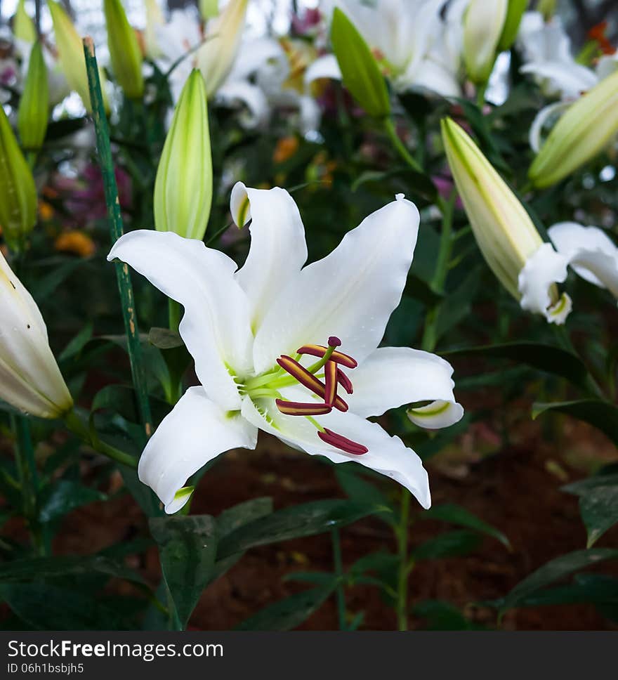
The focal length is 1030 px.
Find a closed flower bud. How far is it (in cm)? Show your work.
Location: (505, 230)
Opposite edges: (442, 121), (560, 322)
Size in pixels = sqrt((560 - 442)**2 + (322 - 121)**2) = 233 px
Actual size ~ 13.4 cm
Distance from the camera = focal length * actual size / size in pixels = 1030 * 13.4 / 233 = 59.2 cm
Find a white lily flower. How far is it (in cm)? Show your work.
Location: (290, 343)
Opposite edges: (110, 258), (450, 388)
Size in pixels = sqrt((450 - 110)**2 + (388 - 258)**2) = 364 px
Actual size ~ 18.5 cm
Distance from the camera = focal length * actual size / size in pixels = 1030 * 18.5 / 364 = 52.3 cm
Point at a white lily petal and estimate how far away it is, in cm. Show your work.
Location: (357, 431)
Opposite edges: (242, 404), (426, 473)
Size in pixels = sqrt((426 - 242)**2 + (473 - 404)**2) = 197 px
Actual size ~ 9.7 cm
Distance from the camera = focal length * actual size / size in pixels = 1030 * 9.7 / 197 = 50.7 cm
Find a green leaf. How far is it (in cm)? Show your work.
Location: (295, 524)
Opposite edges: (219, 545), (380, 508)
Size in pixels = sqrt((380 - 219)**2 + (545 - 508)**2) = 165 px
Actual size ~ 9.4 cm
Distance from the camera = focal length * actual size / size in pixels = 1030 * 9.4 / 165 = 58.7 cm
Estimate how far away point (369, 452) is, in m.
0.508
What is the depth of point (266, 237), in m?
0.520
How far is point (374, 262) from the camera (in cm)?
52.4
